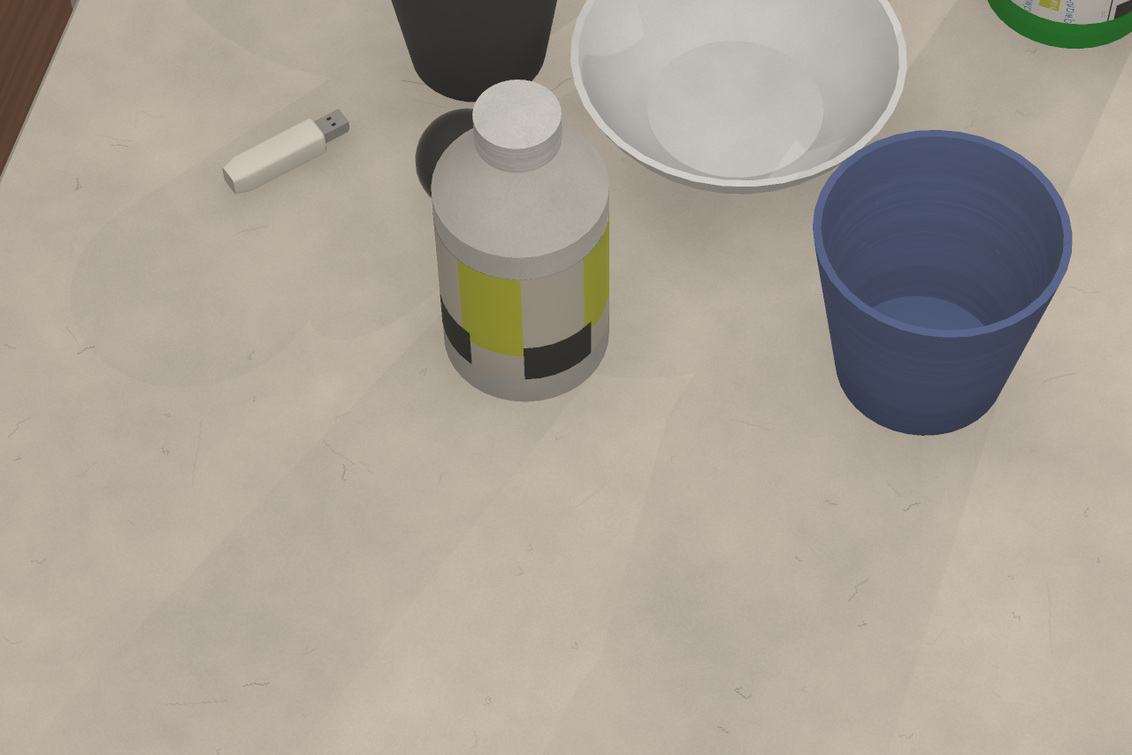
Q: Camera-to-bowl seen at (738, 85) range? Use a full sentence.
A: The bowl seen at (738, 85) appears at a camera distance of 43.3in.
Q: How far back from the lens is the bottle seen at (523, 247)? Tell me briefly.
A: The depth of the bottle seen at (523, 247) is 37.3in.
Q: Guess how far the cup seen at (938, 269) is from the lens. Use a full sentence.
A: Looking through the camera, the cup seen at (938, 269) is about 40.6in away.
Q: Find the depth of the plug seen at (283, 152). Use a full sentence.
A: In camera coordinates, the plug seen at (283, 152) has a depth of 42.3in.
Q: The point at (696, 181) — depth? Use a full sentence.
A: The distance from the camera to the point at (696, 181) is 40.7in.
Q: need distance the plug seen at (283, 152) to the bowl seen at (738, 85)
Use a full sentence.
A: The estimated distance from the bowl seen at (738, 85) to the plug seen at (283, 152) is 7.2in.
